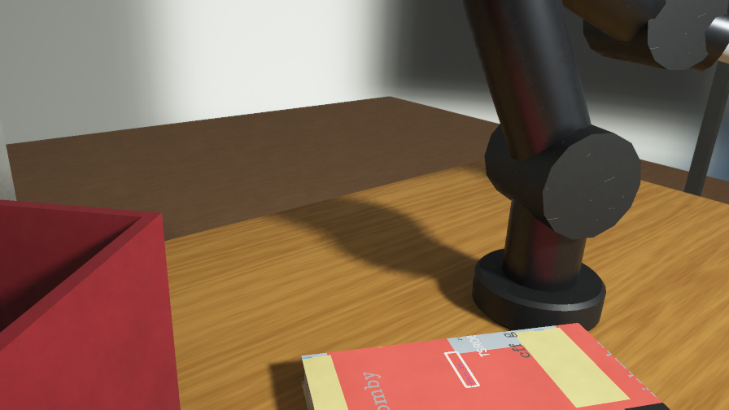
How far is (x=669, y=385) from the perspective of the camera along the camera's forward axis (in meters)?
0.461

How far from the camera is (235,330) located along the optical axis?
50.6 centimetres

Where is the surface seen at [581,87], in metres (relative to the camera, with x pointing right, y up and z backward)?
(0.177, 0.096, -0.467)

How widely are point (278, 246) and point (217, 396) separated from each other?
26.0 centimetres

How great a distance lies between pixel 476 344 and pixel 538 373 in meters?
0.053

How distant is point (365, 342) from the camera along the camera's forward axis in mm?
499

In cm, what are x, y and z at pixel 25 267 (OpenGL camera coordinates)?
(-19.4, -3.6, -32.8)

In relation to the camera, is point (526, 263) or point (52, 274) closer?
point (52, 274)

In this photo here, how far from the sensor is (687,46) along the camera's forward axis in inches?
22.41

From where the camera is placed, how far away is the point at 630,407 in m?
0.398

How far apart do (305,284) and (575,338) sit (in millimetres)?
263

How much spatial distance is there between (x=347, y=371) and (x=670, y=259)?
0.457 metres

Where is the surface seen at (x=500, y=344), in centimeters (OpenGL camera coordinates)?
(11.0, -11.2, -46.1)

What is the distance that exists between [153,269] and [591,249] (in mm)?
549

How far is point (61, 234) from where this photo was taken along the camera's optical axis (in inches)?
12.49

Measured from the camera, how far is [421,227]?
0.737 meters

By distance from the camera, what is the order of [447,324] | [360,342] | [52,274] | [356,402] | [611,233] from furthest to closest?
[611,233] > [447,324] > [360,342] > [356,402] > [52,274]

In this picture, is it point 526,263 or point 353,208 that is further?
point 353,208

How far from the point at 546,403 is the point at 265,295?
0.283m

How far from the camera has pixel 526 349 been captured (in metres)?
0.456

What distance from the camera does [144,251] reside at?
0.297 metres

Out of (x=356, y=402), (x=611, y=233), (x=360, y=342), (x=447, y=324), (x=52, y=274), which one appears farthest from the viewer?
(x=611, y=233)
